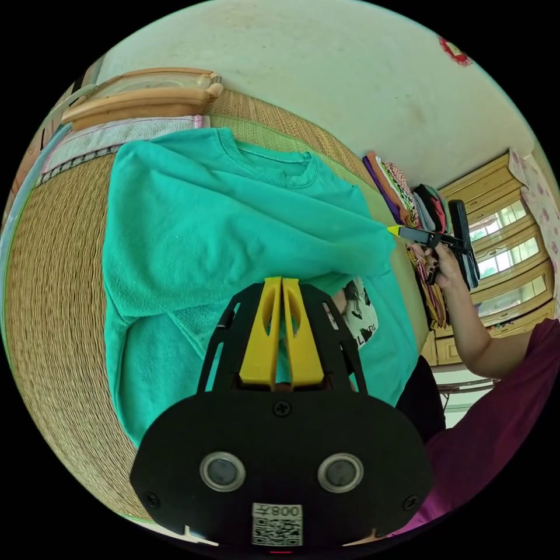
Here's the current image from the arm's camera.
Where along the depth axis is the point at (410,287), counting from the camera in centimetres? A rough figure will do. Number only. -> 58
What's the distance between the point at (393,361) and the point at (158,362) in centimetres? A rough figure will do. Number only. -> 49
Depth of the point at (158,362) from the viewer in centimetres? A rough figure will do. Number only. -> 12
